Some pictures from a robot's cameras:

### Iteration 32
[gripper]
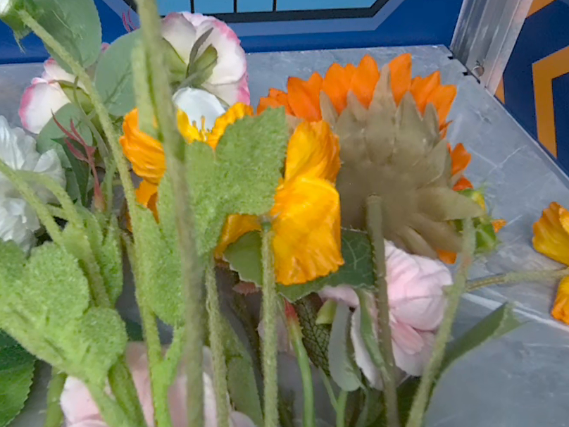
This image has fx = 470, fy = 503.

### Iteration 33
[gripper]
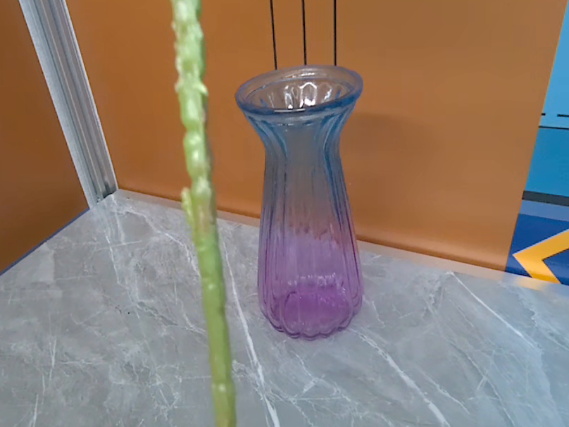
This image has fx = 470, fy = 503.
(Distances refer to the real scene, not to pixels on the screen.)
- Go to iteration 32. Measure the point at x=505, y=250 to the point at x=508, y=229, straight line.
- 1.6 cm.

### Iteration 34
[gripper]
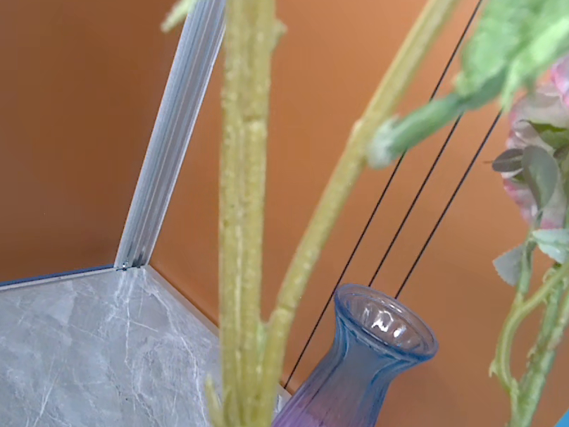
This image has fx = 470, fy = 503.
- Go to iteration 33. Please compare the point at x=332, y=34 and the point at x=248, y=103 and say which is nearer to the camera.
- The point at x=248, y=103.

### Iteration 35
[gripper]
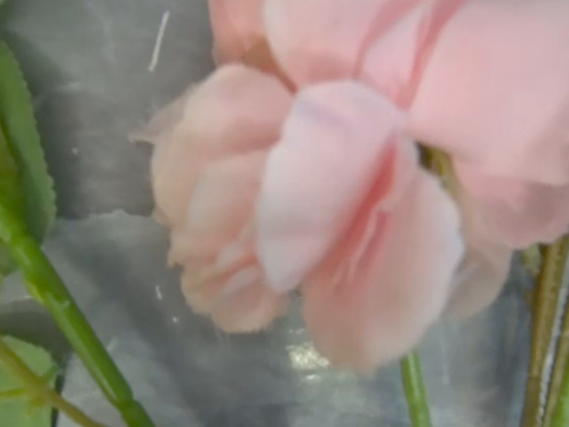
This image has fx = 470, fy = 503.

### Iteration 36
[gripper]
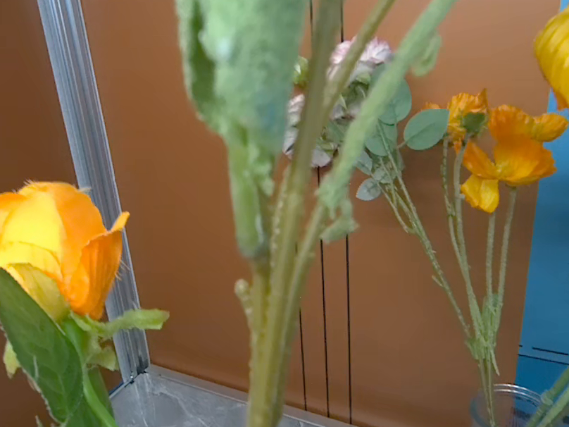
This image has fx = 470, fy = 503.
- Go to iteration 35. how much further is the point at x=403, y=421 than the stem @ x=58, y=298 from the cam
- 3.2 cm.
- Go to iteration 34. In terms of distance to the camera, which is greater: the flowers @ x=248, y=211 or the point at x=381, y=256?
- The point at x=381, y=256.
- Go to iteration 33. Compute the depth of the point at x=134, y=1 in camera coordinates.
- 61.0 cm.
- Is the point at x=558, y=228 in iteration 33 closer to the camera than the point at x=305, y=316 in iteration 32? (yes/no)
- No.
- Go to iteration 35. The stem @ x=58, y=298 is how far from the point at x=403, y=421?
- 8.6 cm.
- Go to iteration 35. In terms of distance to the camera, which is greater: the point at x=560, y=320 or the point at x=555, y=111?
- The point at x=560, y=320.
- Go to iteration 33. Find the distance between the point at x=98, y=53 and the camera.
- 67.8 cm.
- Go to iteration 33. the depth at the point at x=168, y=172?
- 72.6 cm.
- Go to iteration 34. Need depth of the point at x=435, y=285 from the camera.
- 57.0 cm.
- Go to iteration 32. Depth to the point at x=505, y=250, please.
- 26.4 cm.
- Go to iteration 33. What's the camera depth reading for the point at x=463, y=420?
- 38.1 cm.
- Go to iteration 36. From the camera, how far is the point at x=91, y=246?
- 19.5 cm.
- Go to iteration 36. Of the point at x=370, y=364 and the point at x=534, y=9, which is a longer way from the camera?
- The point at x=370, y=364.
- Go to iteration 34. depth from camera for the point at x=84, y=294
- 63.3 cm.
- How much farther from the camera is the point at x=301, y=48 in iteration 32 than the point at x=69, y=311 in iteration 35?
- 37.7 cm.
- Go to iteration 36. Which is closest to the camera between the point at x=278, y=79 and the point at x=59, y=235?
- The point at x=278, y=79.
